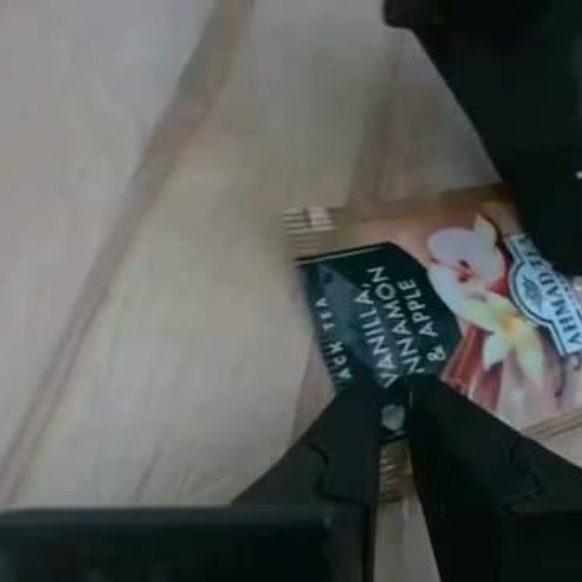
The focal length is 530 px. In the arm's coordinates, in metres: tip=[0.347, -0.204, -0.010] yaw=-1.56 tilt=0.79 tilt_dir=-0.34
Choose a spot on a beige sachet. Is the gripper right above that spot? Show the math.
Beige sachet: at (474, 324)
Where the gripper would land: (387, 388)
Gap right in the image ≈ 0.017 m
Gap up in the image ≈ 0.014 m
Image right, in the arm's axes = (cos(yaw), sin(yaw)) = (cos(-1.56), sin(-1.56)) = (0.011, -1.000)
Image up, in the arm's axes = (-sin(yaw), cos(yaw)) = (1.000, 0.011)
Move = gap right · image right + gap up · image up = 0.017 · (0.011, -1.000) + 0.014 · (1.000, 0.011) = (0.014, -0.017) m
Goal = tip + move = (0.347, -0.204) + (0.014, -0.017) = (0.361, -0.221) m
Length of the move = √(0.014² + (-0.017)²) = 0.022 m
Lined up (within 0.02 m)? 0.022 ≥ 0.02, so no
